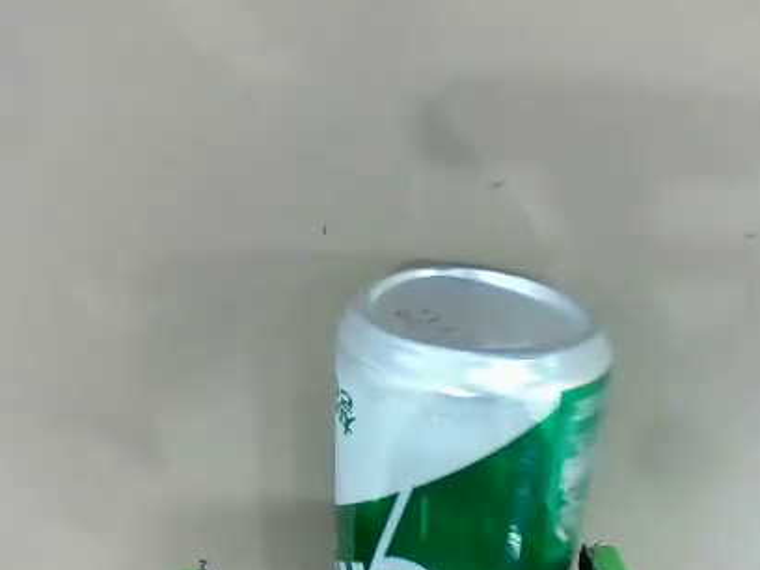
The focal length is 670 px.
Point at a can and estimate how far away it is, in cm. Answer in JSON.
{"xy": [472, 367], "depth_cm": 10.7}
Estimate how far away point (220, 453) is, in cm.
17.1
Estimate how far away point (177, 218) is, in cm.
14.9
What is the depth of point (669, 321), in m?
0.152
